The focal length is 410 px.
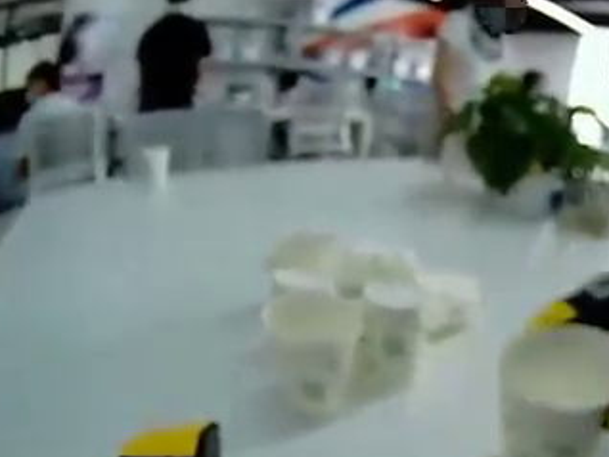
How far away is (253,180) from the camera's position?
1.01m

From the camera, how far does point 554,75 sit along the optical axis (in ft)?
15.18

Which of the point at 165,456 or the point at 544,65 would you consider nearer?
the point at 165,456

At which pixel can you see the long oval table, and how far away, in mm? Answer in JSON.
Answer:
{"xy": [112, 339], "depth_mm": 389}

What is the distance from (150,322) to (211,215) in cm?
36.5

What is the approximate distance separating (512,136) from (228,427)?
0.72 m

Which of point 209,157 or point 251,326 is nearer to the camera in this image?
point 251,326

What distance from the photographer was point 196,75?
2.34m

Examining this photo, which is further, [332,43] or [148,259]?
[332,43]

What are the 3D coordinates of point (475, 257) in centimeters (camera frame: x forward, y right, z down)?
(59.0, 26.4, 4.4)

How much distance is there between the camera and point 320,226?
709mm

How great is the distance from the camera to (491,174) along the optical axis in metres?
0.79

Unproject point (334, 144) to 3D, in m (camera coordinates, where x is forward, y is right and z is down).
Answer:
(3.110, 0.211, -0.644)

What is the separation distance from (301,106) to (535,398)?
321.2cm

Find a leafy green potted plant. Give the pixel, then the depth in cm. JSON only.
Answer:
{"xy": [523, 132], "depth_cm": 68.9}

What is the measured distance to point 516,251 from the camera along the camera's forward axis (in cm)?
61.2

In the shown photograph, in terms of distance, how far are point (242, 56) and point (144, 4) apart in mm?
1504

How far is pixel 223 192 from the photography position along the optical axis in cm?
91.5

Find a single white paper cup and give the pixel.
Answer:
(556, 400)

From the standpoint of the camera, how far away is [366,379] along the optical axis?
1.073 feet
